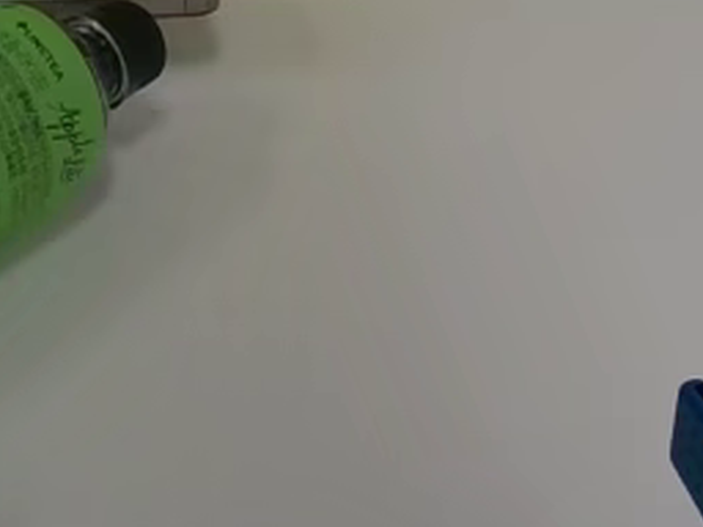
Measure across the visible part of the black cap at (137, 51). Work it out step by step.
True size ≈ 2.8 cm
Endpoints: (115, 1), (151, 82)
Apparent size = √((151 - 115)² + (82 - 1)²) = 89 px
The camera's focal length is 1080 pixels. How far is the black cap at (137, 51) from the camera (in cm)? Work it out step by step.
Distance = focal length × true size / apparent size = 1080 × 2.8 / 89 = 34.0 cm
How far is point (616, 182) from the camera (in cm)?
36.6
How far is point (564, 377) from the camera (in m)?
0.286
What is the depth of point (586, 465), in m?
0.260
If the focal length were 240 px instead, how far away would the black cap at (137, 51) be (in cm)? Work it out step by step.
Distance = focal length × true size / apparent size = 240 × 2.8 / 89 = 7.6 cm
